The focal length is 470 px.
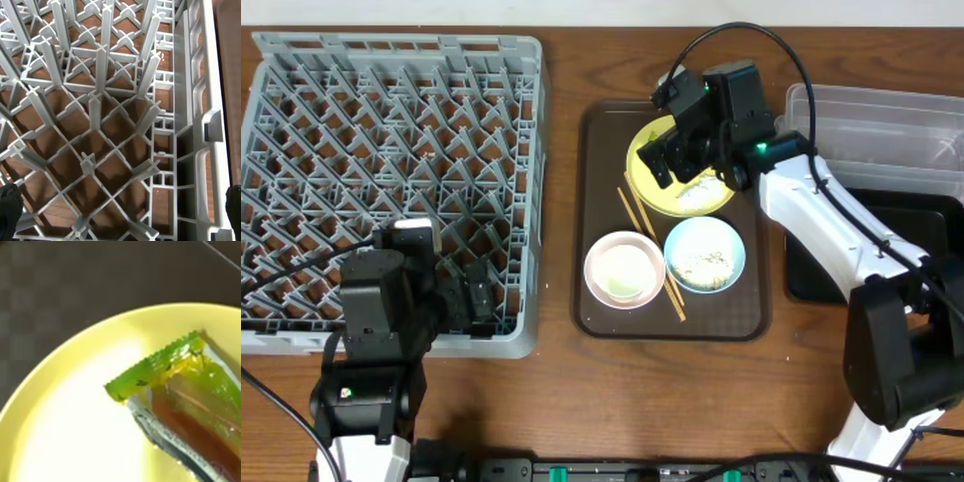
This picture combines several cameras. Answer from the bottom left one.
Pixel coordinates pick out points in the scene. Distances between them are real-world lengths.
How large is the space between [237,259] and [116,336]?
7.9cm

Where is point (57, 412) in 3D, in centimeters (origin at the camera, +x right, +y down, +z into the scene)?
(-2.8, 2.2, 20.9)

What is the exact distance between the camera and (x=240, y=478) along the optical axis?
0.649 feet

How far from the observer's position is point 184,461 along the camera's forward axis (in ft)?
0.669

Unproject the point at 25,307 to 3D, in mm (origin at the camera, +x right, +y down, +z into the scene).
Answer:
(-48, -27, 232)

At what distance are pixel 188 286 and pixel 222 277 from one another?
0.061 feet

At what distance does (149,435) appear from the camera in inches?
8.22

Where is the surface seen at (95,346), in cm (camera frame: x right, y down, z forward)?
(-1.1, -0.7, 20.9)

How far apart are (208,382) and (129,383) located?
35mm

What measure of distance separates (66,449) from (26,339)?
0.058 metres

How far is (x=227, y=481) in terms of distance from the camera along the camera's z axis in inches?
7.82

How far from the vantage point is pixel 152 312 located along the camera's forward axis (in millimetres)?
209

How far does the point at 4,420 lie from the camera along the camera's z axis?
201 millimetres

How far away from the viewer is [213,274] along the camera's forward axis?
0.236 meters

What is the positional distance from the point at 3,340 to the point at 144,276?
0.078 metres

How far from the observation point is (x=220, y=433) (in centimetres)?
20.1

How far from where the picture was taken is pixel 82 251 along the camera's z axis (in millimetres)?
239
